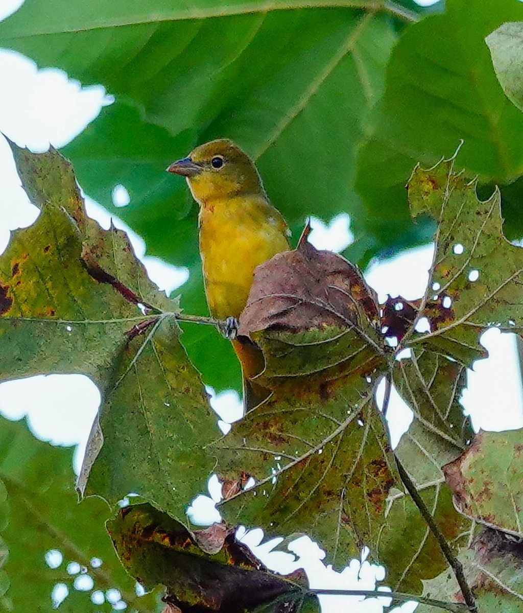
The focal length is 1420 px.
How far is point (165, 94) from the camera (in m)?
0.70
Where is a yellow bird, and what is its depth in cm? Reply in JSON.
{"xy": [233, 238], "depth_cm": 79.3}
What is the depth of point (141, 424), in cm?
52.0
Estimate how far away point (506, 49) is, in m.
0.52
